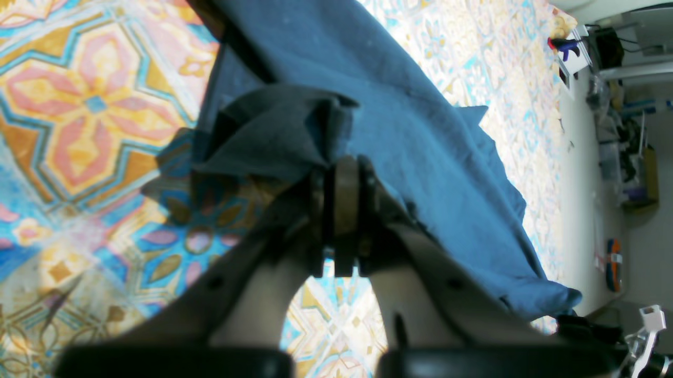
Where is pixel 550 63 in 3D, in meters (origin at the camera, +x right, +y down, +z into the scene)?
(0.529, -0.327, 0.717)

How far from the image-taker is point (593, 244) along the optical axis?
0.939m

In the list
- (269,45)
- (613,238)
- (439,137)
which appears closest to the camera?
(269,45)

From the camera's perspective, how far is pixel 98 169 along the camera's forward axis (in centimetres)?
14.4

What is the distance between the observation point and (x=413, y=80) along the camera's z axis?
0.291 metres

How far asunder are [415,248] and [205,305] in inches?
1.97

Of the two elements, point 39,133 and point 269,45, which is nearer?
point 39,133

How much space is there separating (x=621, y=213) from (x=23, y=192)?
6.488ft

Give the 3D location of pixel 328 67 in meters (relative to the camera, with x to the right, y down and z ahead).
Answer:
(-0.011, -0.108, 0.248)

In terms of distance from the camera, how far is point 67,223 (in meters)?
0.134

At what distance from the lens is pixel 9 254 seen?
122 mm

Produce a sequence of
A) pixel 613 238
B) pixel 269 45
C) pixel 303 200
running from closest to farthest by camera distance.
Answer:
1. pixel 303 200
2. pixel 269 45
3. pixel 613 238

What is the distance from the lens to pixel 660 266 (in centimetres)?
147.4

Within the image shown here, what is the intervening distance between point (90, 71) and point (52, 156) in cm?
4.7

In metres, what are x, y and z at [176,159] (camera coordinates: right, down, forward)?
(-0.096, -0.019, 0.166)

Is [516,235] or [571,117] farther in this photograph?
[571,117]

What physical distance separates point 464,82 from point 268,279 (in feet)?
1.412

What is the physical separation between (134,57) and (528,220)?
24.86 inches

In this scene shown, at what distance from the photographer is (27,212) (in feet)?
0.414

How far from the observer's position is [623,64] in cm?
127.8

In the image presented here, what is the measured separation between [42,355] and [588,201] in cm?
122.8

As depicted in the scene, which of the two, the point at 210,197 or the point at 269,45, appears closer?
the point at 210,197

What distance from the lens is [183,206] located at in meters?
0.167
